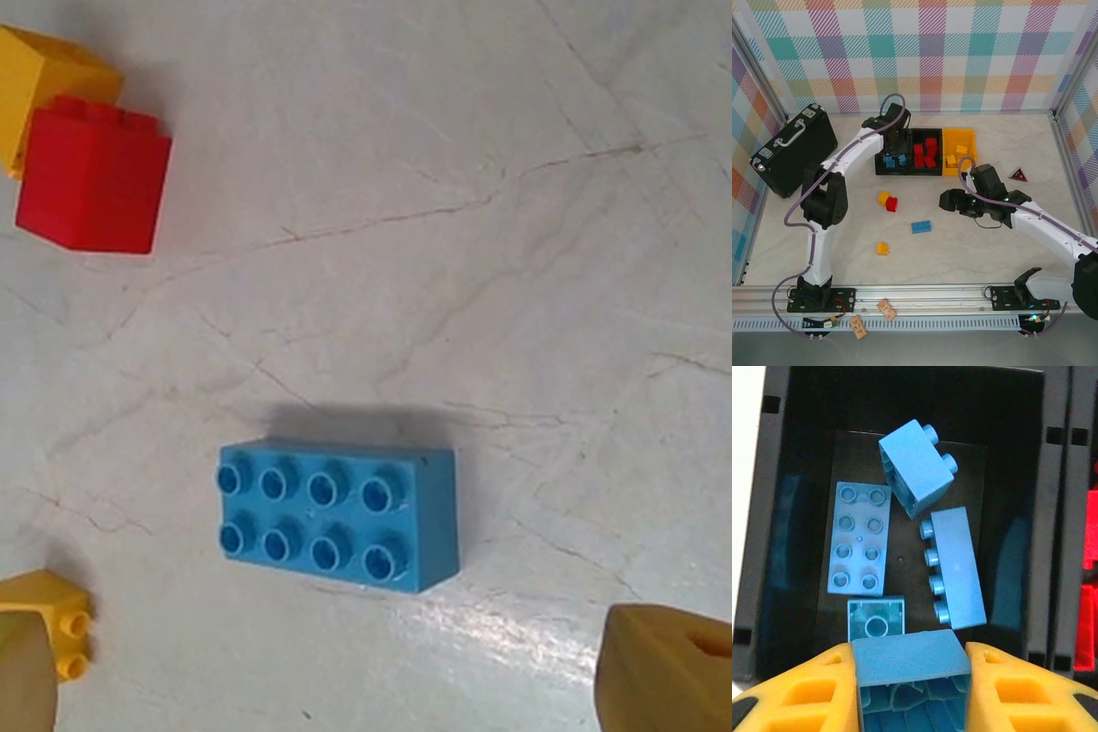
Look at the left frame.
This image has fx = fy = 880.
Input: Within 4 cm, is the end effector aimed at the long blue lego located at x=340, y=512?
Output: No
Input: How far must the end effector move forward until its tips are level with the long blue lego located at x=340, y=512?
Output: Roughly 108 mm
